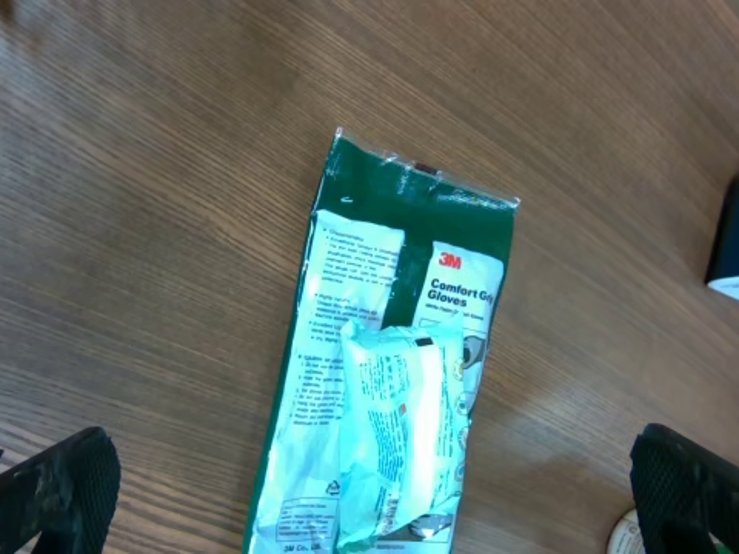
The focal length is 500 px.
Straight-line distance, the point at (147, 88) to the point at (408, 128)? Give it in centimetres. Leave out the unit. 14.4
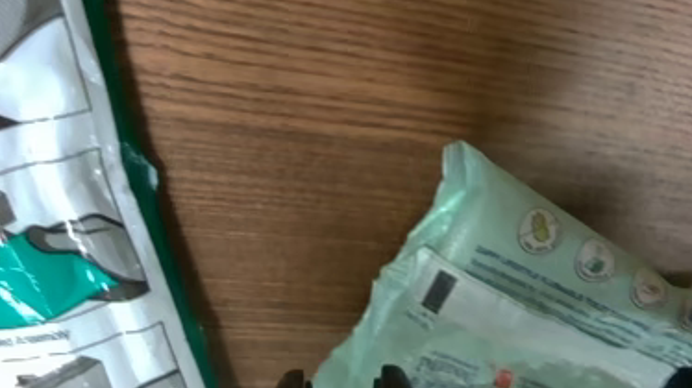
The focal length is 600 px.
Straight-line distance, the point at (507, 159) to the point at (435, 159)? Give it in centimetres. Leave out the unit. 2.2
